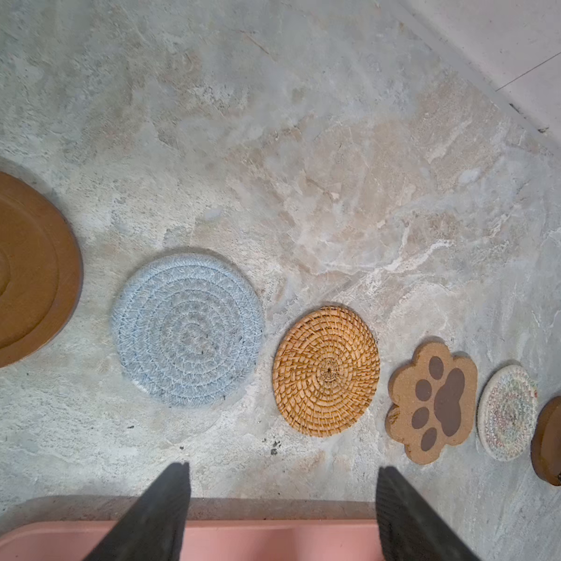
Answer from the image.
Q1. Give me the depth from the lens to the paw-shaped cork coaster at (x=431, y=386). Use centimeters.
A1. 31.8 cm

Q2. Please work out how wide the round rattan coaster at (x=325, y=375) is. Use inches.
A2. 4.0 in

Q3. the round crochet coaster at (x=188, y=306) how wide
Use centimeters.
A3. 10.3 cm

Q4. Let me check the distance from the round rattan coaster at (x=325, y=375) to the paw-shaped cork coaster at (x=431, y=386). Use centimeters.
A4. 12.5 cm

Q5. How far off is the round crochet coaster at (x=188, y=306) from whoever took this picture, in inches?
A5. 8.8 in

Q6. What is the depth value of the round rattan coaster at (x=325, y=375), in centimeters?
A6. 27.1 cm

